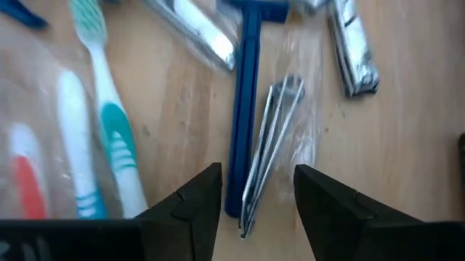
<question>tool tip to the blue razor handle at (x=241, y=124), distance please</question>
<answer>2.4 cm</answer>
